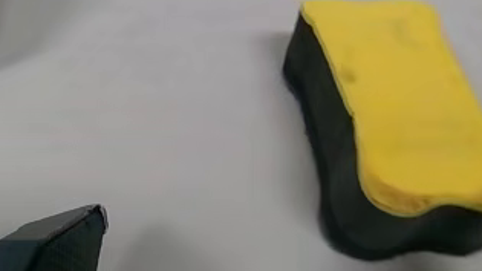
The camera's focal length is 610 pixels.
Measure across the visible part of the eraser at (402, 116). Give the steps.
Actual size: about 5.7 cm
Edges: (373, 0), (437, 251)
Size in the image = sqrt((437 - 373)^2 + (251 - 0)^2) = 259 px
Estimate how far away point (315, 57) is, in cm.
12.8
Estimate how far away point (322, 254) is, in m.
0.121
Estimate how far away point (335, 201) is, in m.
0.117
